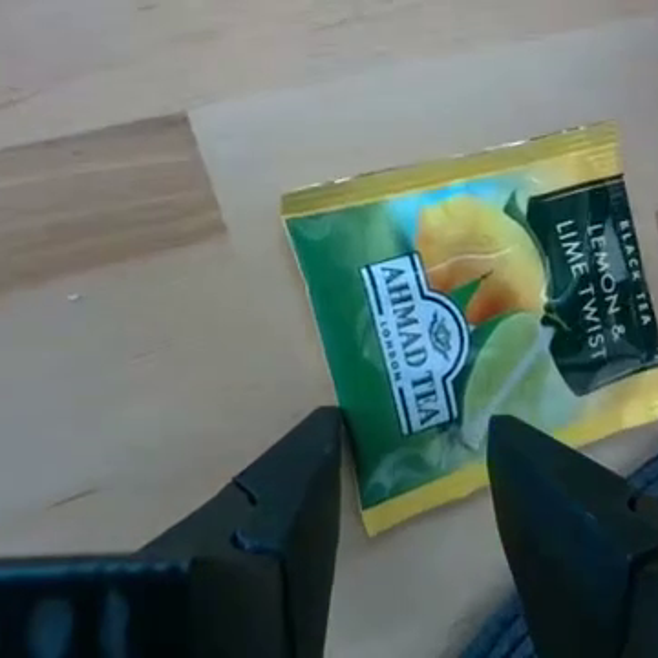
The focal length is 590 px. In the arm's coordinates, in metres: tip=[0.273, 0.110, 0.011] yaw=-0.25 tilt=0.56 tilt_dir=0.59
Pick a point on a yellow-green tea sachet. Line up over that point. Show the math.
Yellow-green tea sachet: at (483, 348)
Spot straight below the gripper: (413, 435)
Error right in the image ≈ 0.015 m
Error up in the image ≈ 0.016 m
Image right, in the arm's axes = (cos(yaw), sin(yaw)) = (cos(-0.25), sin(-0.25)) = (0.969, -0.247)
Image up, in the arm's axes = (-sin(yaw), cos(yaw)) = (0.247, 0.969)
Move = error right × image right + error up × image up = 0.015 × (0.969, -0.247) + 0.016 × (0.247, 0.969) = (0.018, 0.012) m
Goal = tip + move = (0.273, 0.110) + (0.018, 0.012) = (0.291, 0.122) m
Distance to move = √(0.018² + 0.012²) = 0.022 m
Lined up before moving (within 0.02 m)? 0.022 ≥ 0.02, so no
